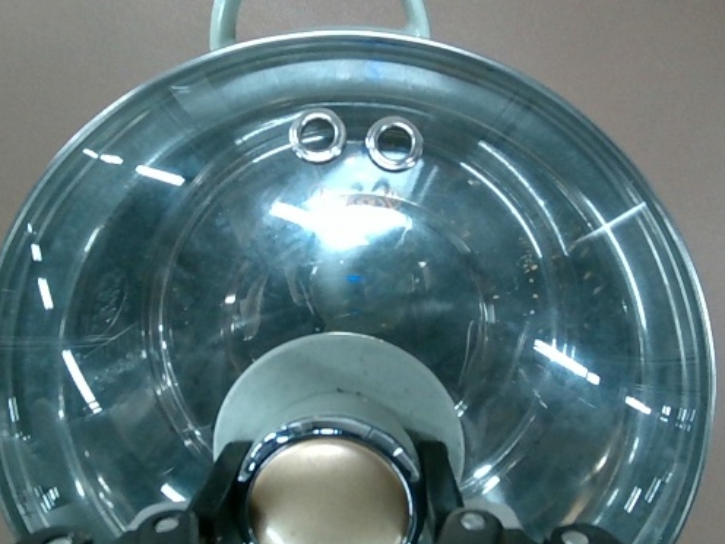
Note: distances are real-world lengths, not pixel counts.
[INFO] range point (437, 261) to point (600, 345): 6.3 centimeters.
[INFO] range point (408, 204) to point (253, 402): 8.5 centimeters.
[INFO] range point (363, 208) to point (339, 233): 1.2 centimeters.
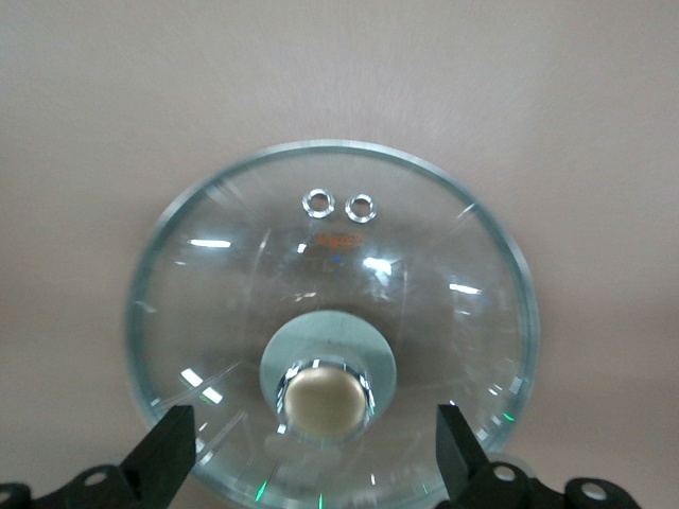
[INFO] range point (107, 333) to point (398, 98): 20.9 centimeters.
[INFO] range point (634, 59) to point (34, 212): 32.7 centimeters.
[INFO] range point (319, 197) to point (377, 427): 14.2 centimeters.
